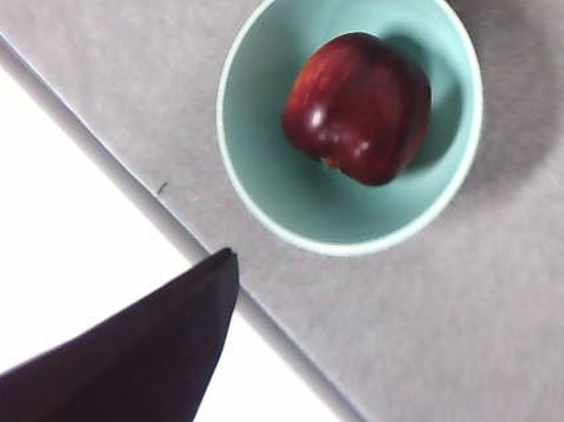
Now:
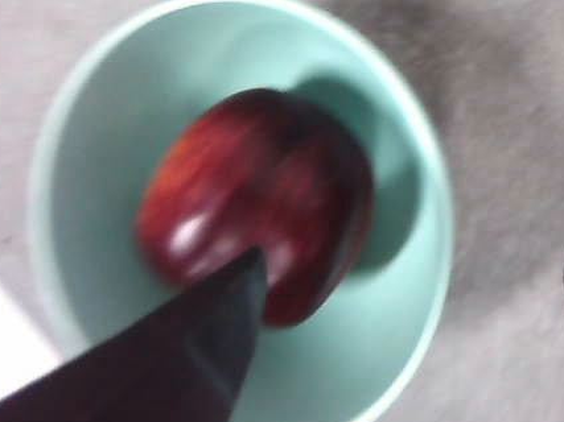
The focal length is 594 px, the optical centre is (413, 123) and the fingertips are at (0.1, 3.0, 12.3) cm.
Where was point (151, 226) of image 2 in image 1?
[291, 111]
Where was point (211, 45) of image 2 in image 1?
[323, 15]
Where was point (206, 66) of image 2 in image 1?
[320, 32]
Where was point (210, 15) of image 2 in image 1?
out of view
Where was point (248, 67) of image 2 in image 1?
[347, 27]
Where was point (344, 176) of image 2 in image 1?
[410, 80]
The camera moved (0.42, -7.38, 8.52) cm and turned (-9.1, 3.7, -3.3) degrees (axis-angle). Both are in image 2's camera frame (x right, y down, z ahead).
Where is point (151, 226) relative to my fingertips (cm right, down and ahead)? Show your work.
In image 1: (291, 111)
Lens distortion: small
With the camera's turn undone = (291, 111) rotated by (9.1, -3.7, 3.3) degrees = (252, 6)
Parallax in y = 6 - 226 = -220 px
Pixels from centre = 6 - 123 = -117 px
Depth = (focal length · move down - pixels from centre · move ahead) / parallax = (594 · (-7.38) - (-117) · 8.52) / (-220) = (-4383.72 - (-996.84)) / (-220) = -3386.88 / (-220) = 15.4 cm
Right of the camera = (x - centre x) · depth / focal length = (151 - 413) · 15.4 / 594 = -6.8 cm
Down from the camera = (y - centre y) · depth / focal length = (226 - 123) · 15.4 / 594 = 2.7 cm
Offset = (right, down, depth) - fingertips = (-6.8, 2.7, 15.4) - (0.1, 3.0, 12.3) = (-6.9, -0.3, 3.1) cm
Between the fingers? no
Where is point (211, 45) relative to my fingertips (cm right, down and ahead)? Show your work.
In image 1: (323, 15)
Lens distortion: small
With the camera's turn undone = (323, 15) rotated by (9.1, -3.7, 3.3) degrees = (288, -95)
Parallax in y = -95 - 45 = -140 px
Pixels from centre = -95 - 123 = -218 px
Depth = (focal length · move down - pixels from centre · move ahead) / parallax = (594 · (-7.38) - (-218) · 8.52) / (-140) = (-4383.72 - (-1857.36)) / (-140) = -2526.36 / (-140) = 18.0 cm
Right of the camera = (x - centre x) · depth / focal length = (211 - 413) · 18.0 / 594 = -6.1 cm
Down from the camera = (y - centre y) · depth / focal length = (45 - 123) · 18.0 / 594 = -2.4 cm
Offset = (right, down, depth) - fingertips = (-6.1, -2.4, 18.0) - (0.1, 3.0, 12.3) = (-6.2, -5.4, 5.7) cm
Between the fingers? no
